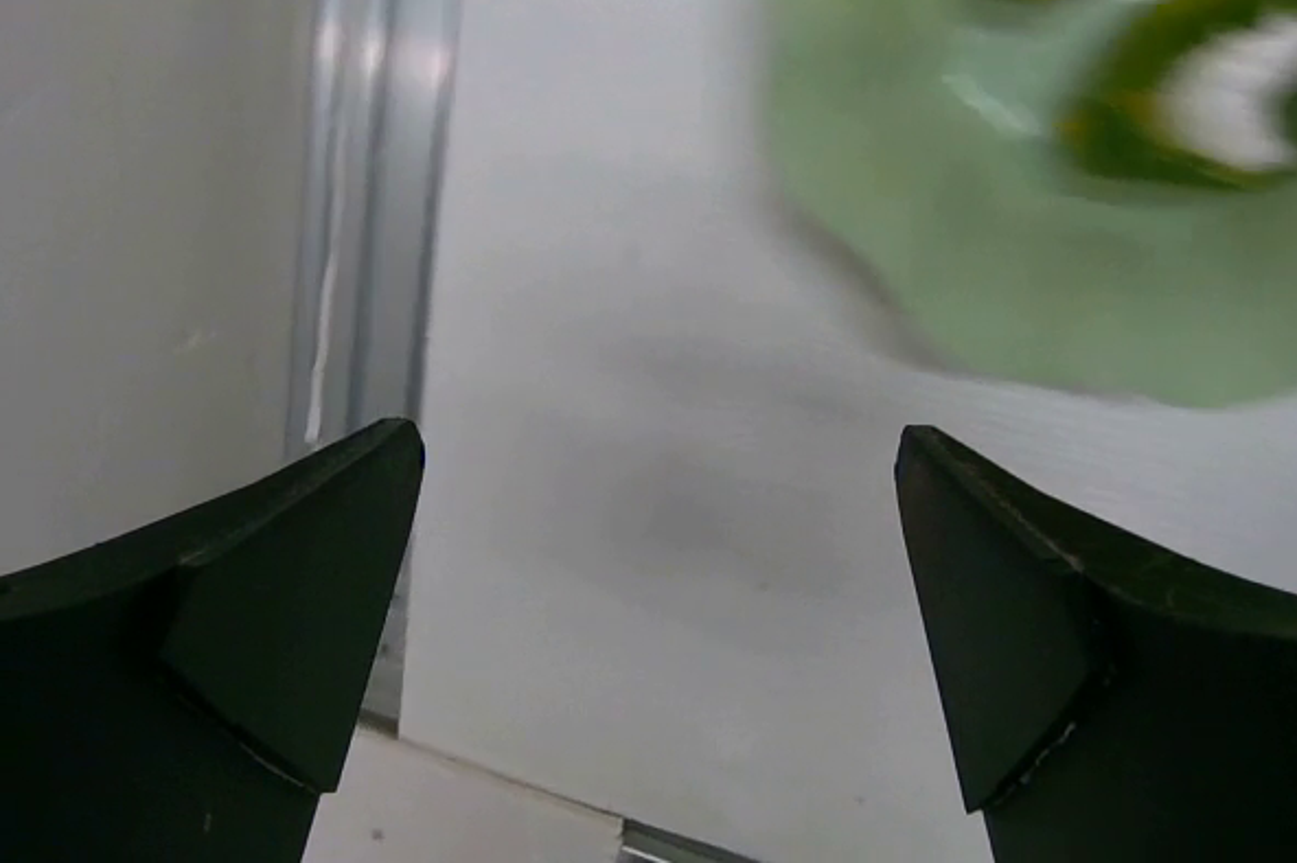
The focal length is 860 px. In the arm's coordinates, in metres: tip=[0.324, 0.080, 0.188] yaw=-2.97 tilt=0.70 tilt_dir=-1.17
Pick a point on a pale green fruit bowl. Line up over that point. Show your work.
Pale green fruit bowl: at (923, 86)
Spot straight below the gripper: (763, 297)
Offset right in the image: about 0.052 m
Offset up in the image: about 0.073 m
Image right, in the arm's axes = (cos(yaw), sin(yaw)) = (cos(-2.97), sin(-2.97)) = (-0.985, -0.171)
Image up, in the arm's axes = (-sin(yaw), cos(yaw)) = (0.171, -0.985)
Move = offset right * image right + offset up * image up = 0.052 * (-0.985, -0.171) + 0.073 * (0.171, -0.985) = (-0.039, -0.081) m
Goal = tip + move = (0.324, 0.080) + (-0.039, -0.081) = (0.285, -0.001) m
Distance to move = sqrt((-0.039)^2 + (-0.081)^2) = 0.090 m
Lined up before the move (within 0.02 m)? 0.090 >= 0.02, so no
